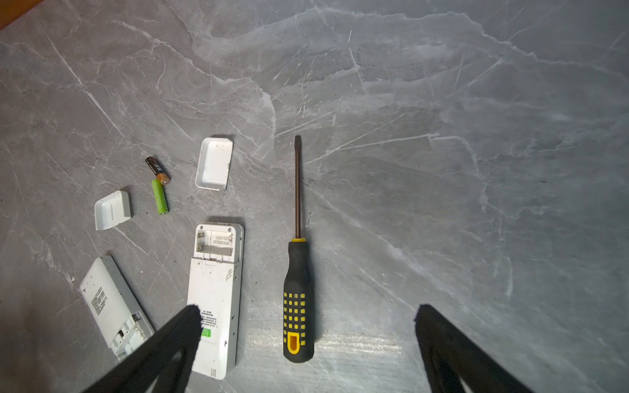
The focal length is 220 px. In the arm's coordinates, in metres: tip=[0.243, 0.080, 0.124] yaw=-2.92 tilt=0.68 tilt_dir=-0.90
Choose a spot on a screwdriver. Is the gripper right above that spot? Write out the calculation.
Screwdriver: at (298, 283)
Going straight down, the gripper lands at: (346, 266)
Gap right in the picture ≈ -0.037 m
Gap up in the picture ≈ -0.010 m
Picture right, in the arm's axes = (cos(yaw), sin(yaw)) = (cos(-2.92), sin(-2.92)) = (-0.976, -0.220)
Picture up, in the arm's axes = (-sin(yaw), cos(yaw)) = (0.220, -0.976)
Move = gap right × picture right + gap up × picture up = -0.037 × (-0.976, -0.220) + (-0.010) × (0.220, -0.976) = (0.034, 0.018) m
Goal = tip + move = (0.243, 0.080) + (0.034, 0.018) = (0.277, 0.098) m
Distance to move = √(0.034² + 0.018²) = 0.038 m
Lined up (within 0.02 m)? 0.038 ≥ 0.02, so no
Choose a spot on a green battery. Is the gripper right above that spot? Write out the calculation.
Green battery: at (158, 190)
Going straight down, the gripper lands at: (346, 266)
Gap right in the picture ≈ -0.227 m
Gap up in the picture ≈ 0.076 m
Picture right, in the arm's axes = (cos(yaw), sin(yaw)) = (cos(-2.92), sin(-2.92)) = (-0.976, -0.220)
Picture up, in the arm's axes = (-sin(yaw), cos(yaw)) = (0.220, -0.976)
Move = gap right × picture right + gap up × picture up = -0.227 × (-0.976, -0.220) + 0.076 × (0.220, -0.976) = (0.238, -0.024) m
Goal = tip + move = (0.243, 0.080) + (0.238, -0.024) = (0.481, 0.056) m
Distance to move = √(0.238² + (-0.024)²) = 0.239 m
Lined up (within 0.02 m)? 0.239 ≥ 0.02, so no
